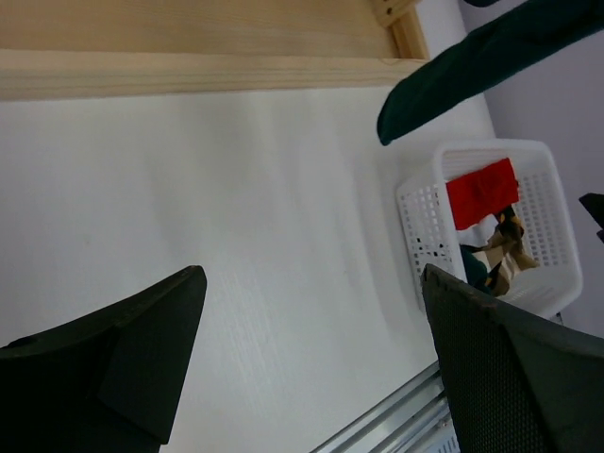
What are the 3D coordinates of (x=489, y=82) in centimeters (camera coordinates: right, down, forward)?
(12.5, -9.9, 25.0)

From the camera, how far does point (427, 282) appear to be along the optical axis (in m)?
0.142

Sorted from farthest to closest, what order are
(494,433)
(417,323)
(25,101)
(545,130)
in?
1. (545,130)
2. (417,323)
3. (25,101)
4. (494,433)

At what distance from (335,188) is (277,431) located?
0.285m

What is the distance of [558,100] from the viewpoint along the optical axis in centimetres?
69.3

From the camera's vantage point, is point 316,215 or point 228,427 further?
point 316,215

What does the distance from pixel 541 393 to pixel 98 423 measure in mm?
91

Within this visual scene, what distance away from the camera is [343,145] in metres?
0.496

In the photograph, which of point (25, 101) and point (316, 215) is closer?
point (25, 101)

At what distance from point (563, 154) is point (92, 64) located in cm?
78.6

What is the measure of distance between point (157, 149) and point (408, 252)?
1.175 feet

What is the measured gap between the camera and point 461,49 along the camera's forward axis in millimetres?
245

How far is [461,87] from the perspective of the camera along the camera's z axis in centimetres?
25.6

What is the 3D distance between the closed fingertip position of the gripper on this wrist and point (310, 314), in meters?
0.284

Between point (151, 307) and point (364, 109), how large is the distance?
1.605 feet

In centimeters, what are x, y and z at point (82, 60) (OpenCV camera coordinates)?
(-17.5, -12.9, 28.4)

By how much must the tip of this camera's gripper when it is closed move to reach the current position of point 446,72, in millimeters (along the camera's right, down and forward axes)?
(97, -127, 106)

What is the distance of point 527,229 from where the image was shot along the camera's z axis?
0.662 metres

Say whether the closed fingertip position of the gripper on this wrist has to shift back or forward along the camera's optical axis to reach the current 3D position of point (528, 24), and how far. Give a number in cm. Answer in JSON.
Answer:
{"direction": "forward", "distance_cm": 7.5}

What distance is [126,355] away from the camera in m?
0.090

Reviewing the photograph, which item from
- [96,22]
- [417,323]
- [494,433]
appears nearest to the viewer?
[494,433]

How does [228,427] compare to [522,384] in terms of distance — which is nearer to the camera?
[522,384]

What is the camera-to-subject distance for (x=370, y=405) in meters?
0.448

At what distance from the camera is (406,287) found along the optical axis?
518 mm

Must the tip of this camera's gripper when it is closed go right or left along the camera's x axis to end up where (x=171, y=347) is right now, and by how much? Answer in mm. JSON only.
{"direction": "left", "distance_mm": 44}

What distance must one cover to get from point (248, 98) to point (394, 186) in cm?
24.3

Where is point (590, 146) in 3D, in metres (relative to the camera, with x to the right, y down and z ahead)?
(0.522, -0.148, 0.671)
